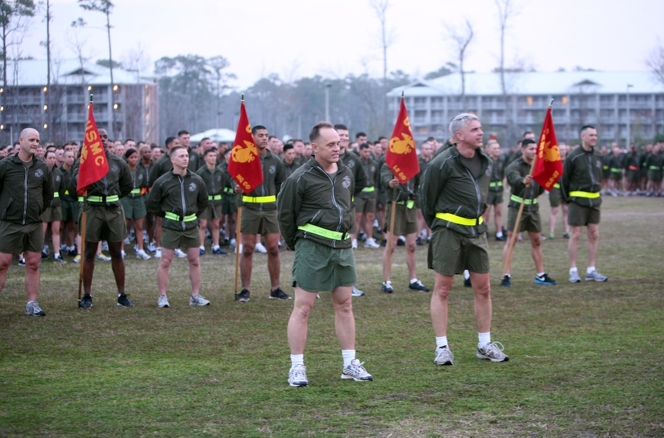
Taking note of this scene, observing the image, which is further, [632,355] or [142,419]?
[632,355]

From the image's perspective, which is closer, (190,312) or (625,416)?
(625,416)

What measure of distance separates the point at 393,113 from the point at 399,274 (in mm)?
60789

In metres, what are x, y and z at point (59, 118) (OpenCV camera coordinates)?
(-8.20, -3.02, 21.42)

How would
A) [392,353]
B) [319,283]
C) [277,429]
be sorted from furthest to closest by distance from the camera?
[392,353] > [319,283] > [277,429]

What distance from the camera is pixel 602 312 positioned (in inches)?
346

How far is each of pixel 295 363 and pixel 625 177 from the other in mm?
32652

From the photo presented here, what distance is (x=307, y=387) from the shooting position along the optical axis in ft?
19.0

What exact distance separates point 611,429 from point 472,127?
2.87m

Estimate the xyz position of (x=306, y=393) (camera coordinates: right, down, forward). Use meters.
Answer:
(-0.20, 1.38, 5.62)

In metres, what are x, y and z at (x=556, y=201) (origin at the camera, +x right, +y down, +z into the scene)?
(5.55, -0.43, 17.56)

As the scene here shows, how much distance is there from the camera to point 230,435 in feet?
15.4

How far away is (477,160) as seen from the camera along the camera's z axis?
6656mm

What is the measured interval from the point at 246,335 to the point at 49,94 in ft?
46.0

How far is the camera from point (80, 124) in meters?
44.3

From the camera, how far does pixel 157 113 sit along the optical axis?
63.9 meters

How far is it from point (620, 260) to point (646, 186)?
22716mm

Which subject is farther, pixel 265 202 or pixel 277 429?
pixel 265 202

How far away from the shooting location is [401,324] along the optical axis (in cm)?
834

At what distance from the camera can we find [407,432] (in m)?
4.75

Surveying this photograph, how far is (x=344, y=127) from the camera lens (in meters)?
10.2

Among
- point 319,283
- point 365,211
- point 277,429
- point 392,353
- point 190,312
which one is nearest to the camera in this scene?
point 277,429

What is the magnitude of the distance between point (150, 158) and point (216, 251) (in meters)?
2.57
